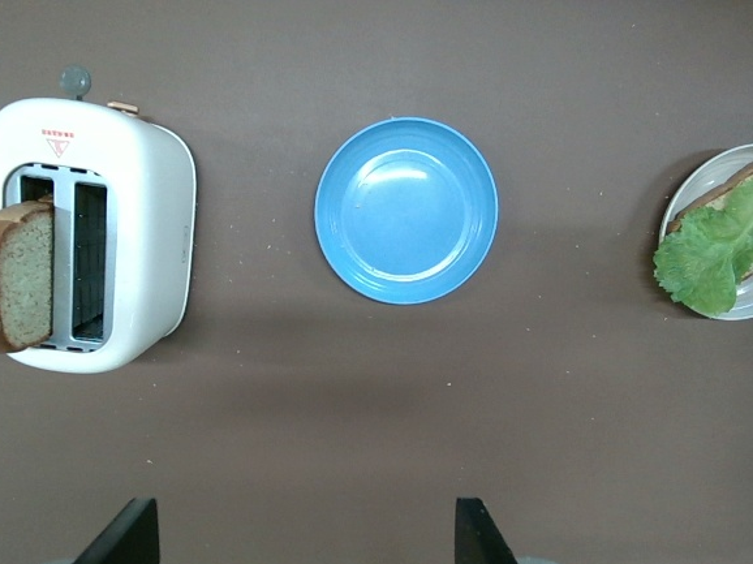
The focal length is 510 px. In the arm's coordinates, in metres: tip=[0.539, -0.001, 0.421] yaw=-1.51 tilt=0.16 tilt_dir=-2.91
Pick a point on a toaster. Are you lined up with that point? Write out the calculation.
Toaster: at (117, 175)
Spot straight below the gripper: (320, 281)
Error right in the picture ≈ -0.154 m
Error up in the picture ≈ 0.116 m
Picture right, in the arm's axes = (cos(yaw), sin(yaw)) = (cos(-1.51), sin(-1.51)) = (0.061, -0.998)
Picture up, in the arm's axes = (-sin(yaw), cos(yaw)) = (0.998, 0.061)
Move = error right · picture right + error up · picture up = -0.154 · (0.061, -0.998) + 0.116 · (0.998, 0.061) = (0.106, 0.161) m
Target = tip + move = (0.539, -0.001) + (0.106, 0.161) = (0.645, 0.160) m
Distance to move = √(0.106² + 0.161²) = 0.193 m
Lined up (within 0.02 m)? 0.193 ≥ 0.02, so no
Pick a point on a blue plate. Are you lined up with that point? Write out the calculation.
Blue plate: at (407, 198)
Spot straight below the gripper: (320, 281)
Error right in the picture ≈ 0.097 m
Error up in the picture ≈ 0.090 m
Picture right, in the arm's axes = (cos(yaw), sin(yaw)) = (cos(-1.51), sin(-1.51)) = (0.061, -0.998)
Picture up, in the arm's axes = (-sin(yaw), cos(yaw)) = (0.998, 0.061)
Move = error right · picture right + error up · picture up = 0.097 · (0.061, -0.998) + 0.090 · (0.998, 0.061) = (0.096, -0.091) m
Target = tip + move = (0.539, -0.001) + (0.096, -0.091) = (0.635, -0.092) m
Distance to move = √(0.096² + (-0.091)²) = 0.132 m
Lined up (within 0.02 m)? 0.132 ≥ 0.02, so no
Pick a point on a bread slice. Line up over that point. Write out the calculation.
Bread slice: at (11, 244)
Spot straight below the gripper: (320, 281)
Error right in the picture ≈ -0.212 m
Error up in the picture ≈ 0.069 m
Picture right, in the arm's axes = (cos(yaw), sin(yaw)) = (cos(-1.51), sin(-1.51)) = (0.061, -0.998)
Picture up, in the arm's axes = (-sin(yaw), cos(yaw)) = (0.998, 0.061)
Move = error right · picture right + error up · picture up = -0.212 · (0.061, -0.998) + 0.069 · (0.998, 0.061) = (0.056, 0.216) m
Target = tip + move = (0.539, -0.001) + (0.056, 0.216) = (0.595, 0.215) m
Distance to move = √(0.056² + 0.216²) = 0.223 m
Lined up before the move (within 0.02 m)? 0.223 ≥ 0.02, so no
